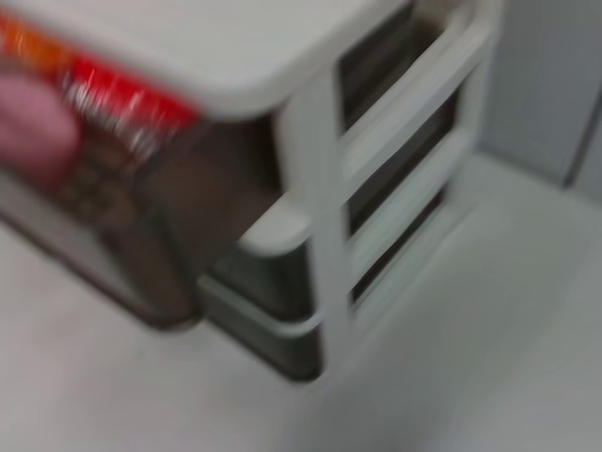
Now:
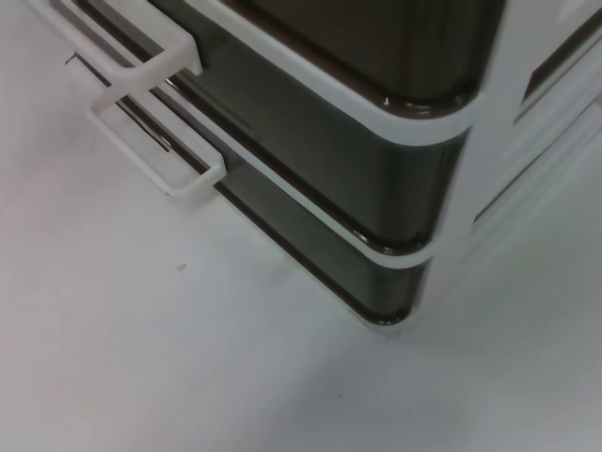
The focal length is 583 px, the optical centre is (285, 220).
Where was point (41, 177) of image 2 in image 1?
[13, 316]
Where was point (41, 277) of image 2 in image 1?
[14, 398]
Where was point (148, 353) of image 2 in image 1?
out of view
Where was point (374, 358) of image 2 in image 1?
[287, 435]
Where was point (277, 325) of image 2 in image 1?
[208, 417]
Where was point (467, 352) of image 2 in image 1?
[358, 422]
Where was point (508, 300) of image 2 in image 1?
[385, 378]
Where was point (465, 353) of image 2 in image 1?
[356, 423]
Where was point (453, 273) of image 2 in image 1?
[339, 359]
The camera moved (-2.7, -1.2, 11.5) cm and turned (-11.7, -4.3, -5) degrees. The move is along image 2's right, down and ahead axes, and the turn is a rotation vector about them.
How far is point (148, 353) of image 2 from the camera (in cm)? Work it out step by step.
Match in image 1: out of view, so can't triangulate
Depth by eye ≈ 34.9 cm
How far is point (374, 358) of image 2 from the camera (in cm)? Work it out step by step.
Match in image 1: (287, 435)
Lens distortion: small
With the camera's turn undone = (287, 435) rotated by (11.7, 4.3, 5) degrees = (317, 309)
Parallax in x = 317 − 374 = -57 px
Pixels from centre = 317 − 285 = 32 px
Depth = (focal length × move right − pixels from centre × move ahead) / parallax = (583 × (-2.7) − 32 × 11.5) / (-57) = (-1574.1 − 368) / (-57) = -1942.1 / (-57) = 34.1 cm
